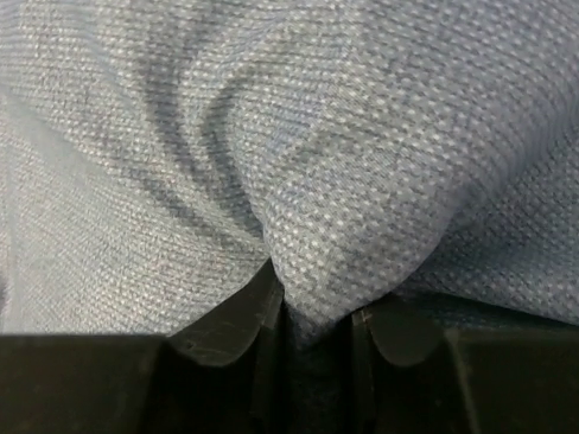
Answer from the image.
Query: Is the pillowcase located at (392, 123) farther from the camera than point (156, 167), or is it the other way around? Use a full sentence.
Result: Between point (156, 167) and the pillowcase located at (392, 123), the one that lies farther from the camera is point (156, 167).
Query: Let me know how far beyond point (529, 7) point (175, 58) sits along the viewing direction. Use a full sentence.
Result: Point (175, 58) sits deeper in the scene than point (529, 7), by 1.5 inches.
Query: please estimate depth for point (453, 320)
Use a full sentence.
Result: Along the camera's viewing axis, point (453, 320) is 4.5 inches out.
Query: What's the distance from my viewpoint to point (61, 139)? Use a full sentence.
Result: Seen from the camera, point (61, 139) lies at a depth of 6.6 inches.
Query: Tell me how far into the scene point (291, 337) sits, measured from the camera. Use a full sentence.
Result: Point (291, 337) is at a depth of 4.0 inches.
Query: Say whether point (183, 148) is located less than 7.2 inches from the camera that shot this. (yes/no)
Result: Yes.
